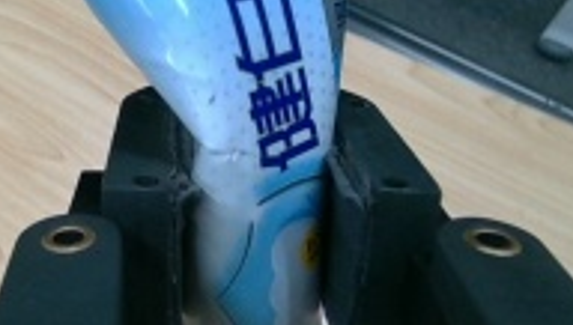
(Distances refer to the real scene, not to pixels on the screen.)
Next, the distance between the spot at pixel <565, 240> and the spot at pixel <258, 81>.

About 292 mm.

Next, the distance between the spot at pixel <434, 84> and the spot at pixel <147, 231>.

About 334 mm.

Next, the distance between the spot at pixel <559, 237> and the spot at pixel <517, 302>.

About 290 mm.

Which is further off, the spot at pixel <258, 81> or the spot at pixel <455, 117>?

The spot at pixel <455, 117> is farther.

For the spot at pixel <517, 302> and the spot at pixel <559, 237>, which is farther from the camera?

It's the spot at pixel <559, 237>.

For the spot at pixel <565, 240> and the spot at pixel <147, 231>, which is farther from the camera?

The spot at pixel <565, 240> sits farther back.

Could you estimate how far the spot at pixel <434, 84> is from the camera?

The spot at pixel <434, 84> sits about 391 mm away.

